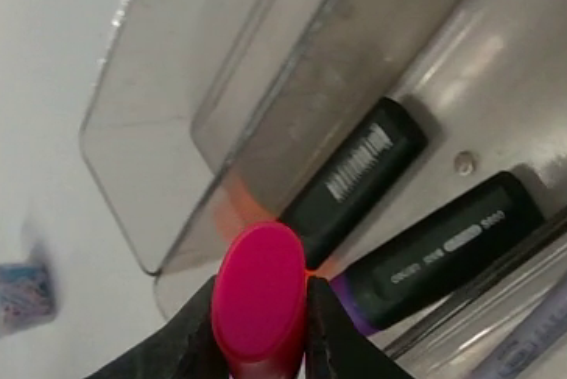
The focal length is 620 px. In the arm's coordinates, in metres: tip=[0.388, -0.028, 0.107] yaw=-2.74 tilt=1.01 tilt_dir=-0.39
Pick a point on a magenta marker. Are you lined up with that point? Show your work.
Magenta marker: pixel (260, 300)
Spot straight below the gripper: (450, 235)
Error right in the image ≈ 0.018 m, after correcting for the viewing angle (in raw pixels, the point is left of the landing spot)
Error up in the image ≈ 0.007 m, after correcting for the viewing angle (in raw pixels, the point is below the landing spot)
Image right, in the arm's axes = (cos(yaw), sin(yaw)) = (cos(-2.74), sin(-2.74)) = (-0.920, -0.391)
Image up, in the arm's axes = (-sin(yaw), cos(yaw)) = (0.391, -0.920)
Move = error right · image right + error up · image up = 0.018 · (-0.920, -0.391) + 0.007 · (0.391, -0.920) = (-0.014, -0.013) m
New position = tip + move = (0.388, -0.028) + (-0.014, -0.013) = (0.374, -0.041) m
Length of the move = √((-0.014)² + (-0.013)²) = 0.019 m
Lined up (within 0.02 m)? 0.019 < 0.02, so yes
